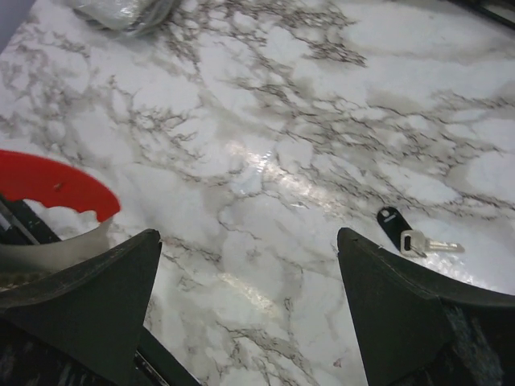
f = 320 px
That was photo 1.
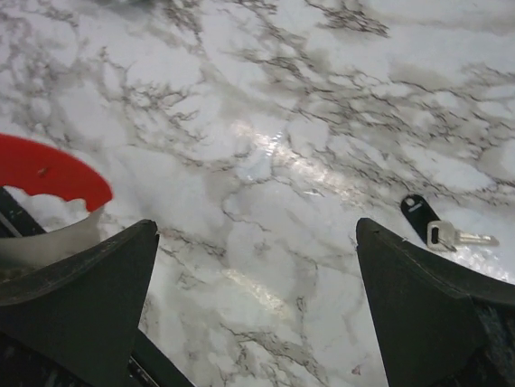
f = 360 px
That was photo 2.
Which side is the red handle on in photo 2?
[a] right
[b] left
[b] left
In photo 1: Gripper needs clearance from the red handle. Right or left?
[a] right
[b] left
[a] right
